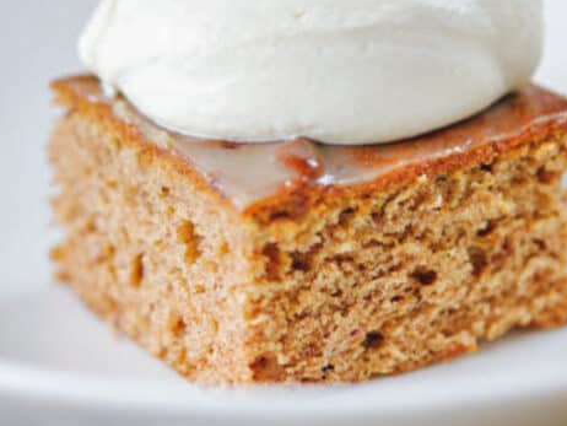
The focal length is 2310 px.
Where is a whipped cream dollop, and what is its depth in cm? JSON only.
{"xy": [317, 19], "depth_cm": 35.5}
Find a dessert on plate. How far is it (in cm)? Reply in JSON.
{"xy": [317, 144], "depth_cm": 35.5}
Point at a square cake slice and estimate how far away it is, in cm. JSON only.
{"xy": [320, 240], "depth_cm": 34.8}
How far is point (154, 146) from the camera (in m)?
0.36
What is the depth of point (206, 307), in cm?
35.8
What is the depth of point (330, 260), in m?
0.35
